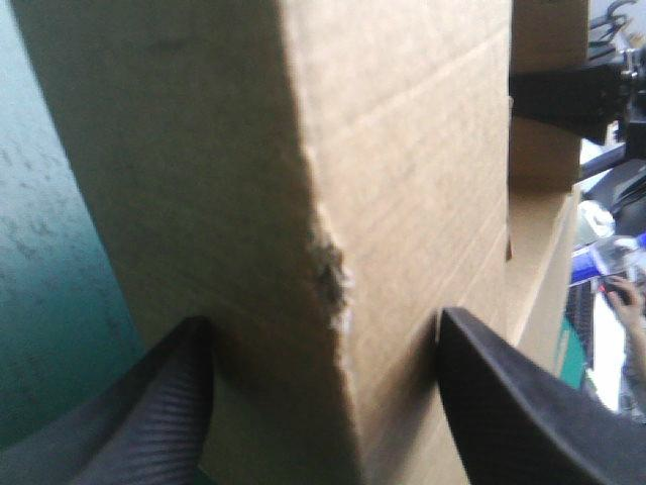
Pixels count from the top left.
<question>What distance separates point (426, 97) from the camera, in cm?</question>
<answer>approximately 10.4 cm</answer>
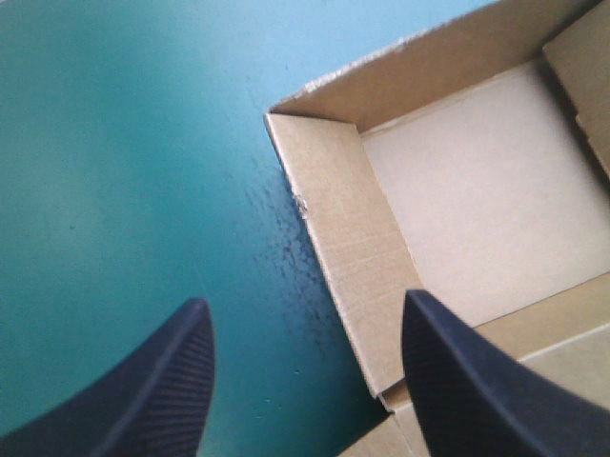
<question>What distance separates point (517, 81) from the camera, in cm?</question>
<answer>approximately 39.4 cm</answer>
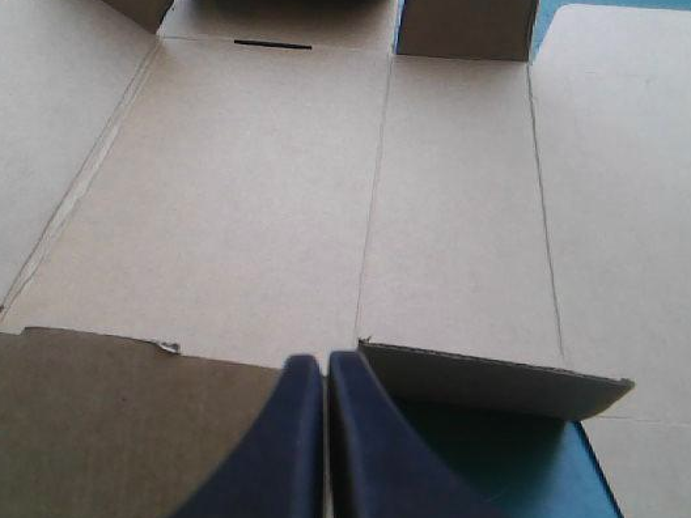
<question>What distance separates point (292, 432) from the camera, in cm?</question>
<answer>approximately 8.9 cm</answer>
